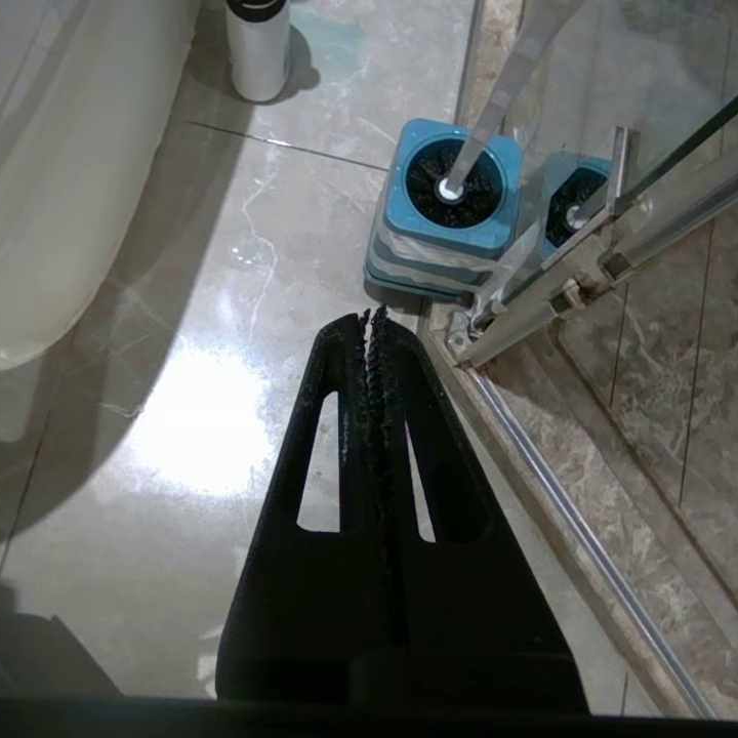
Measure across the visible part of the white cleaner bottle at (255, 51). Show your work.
Physical size ≈ 5.8 cm
Edge pixels: (230, 51), (288, 51)
Size in pixels = 288 − 230 = 58 px
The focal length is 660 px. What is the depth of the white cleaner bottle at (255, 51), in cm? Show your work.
Distance = focal length × physical size ÷ size in pixels = 660 × 5.8 ÷ 58 = 66.0 cm
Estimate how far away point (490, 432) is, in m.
0.620
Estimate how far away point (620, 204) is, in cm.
33.6
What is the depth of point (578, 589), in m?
0.625
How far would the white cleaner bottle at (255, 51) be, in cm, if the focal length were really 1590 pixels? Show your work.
Distance = focal length × physical size ÷ size in pixels = 1590 × 5.8 ÷ 58 = 159.0 cm
